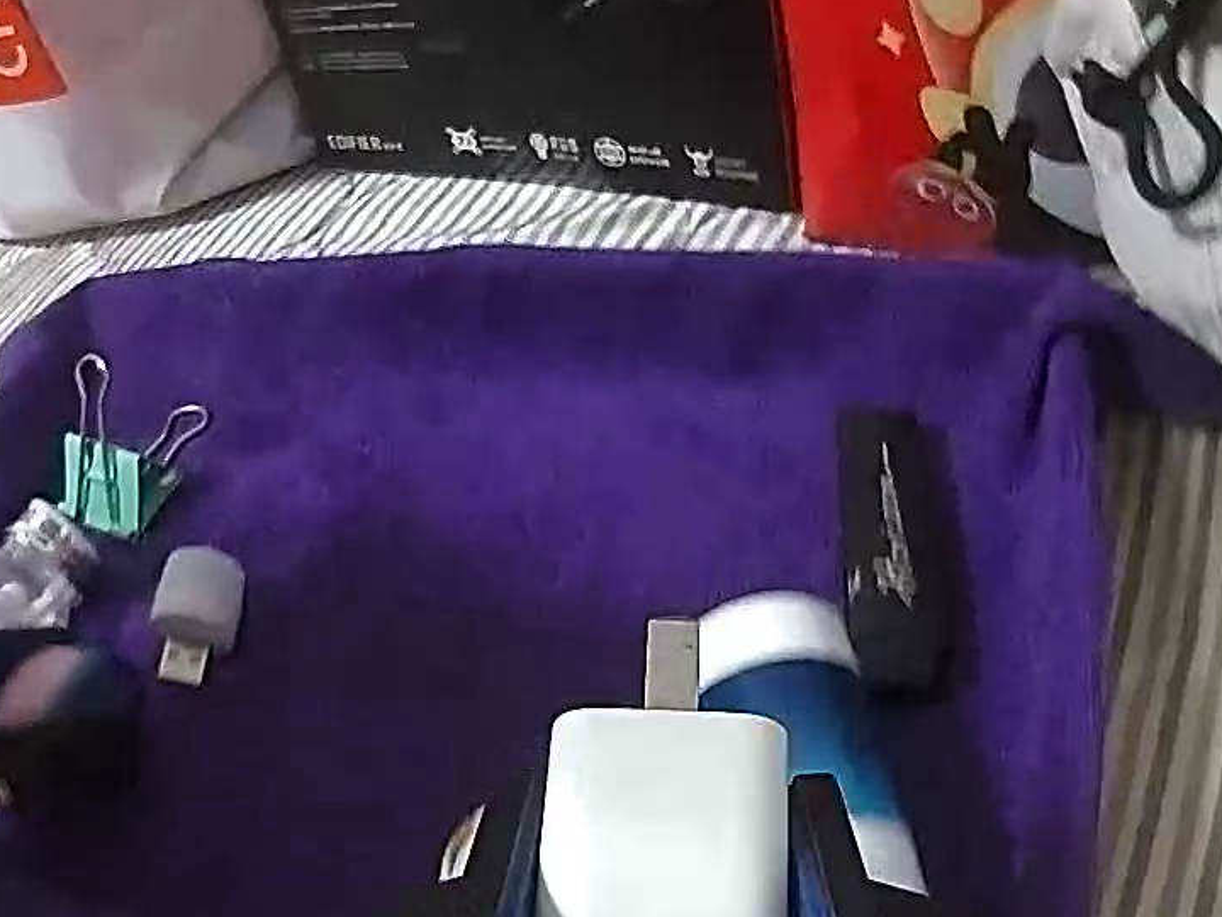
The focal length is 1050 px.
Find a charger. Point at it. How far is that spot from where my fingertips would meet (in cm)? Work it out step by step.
Where the fingertips would meet: at (674, 825), depth: about 12.9 cm
Charger: at (666, 880), depth: about 10.0 cm
Forward = object depth - fingertip depth = 10.0 - 12.9 = -2.9 cm
Right of the fingertips: about -0.1 cm
Down from the fingertips: about -0.2 cm
Straight-line distance = sqrt(forward^2 + right^2 + down^2) = sqrt((-2.9)^2 + (-0.1)^2 + (-0.2)^2) = 2.9 cm
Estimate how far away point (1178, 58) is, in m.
0.16
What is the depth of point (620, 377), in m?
0.29
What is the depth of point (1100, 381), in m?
0.25
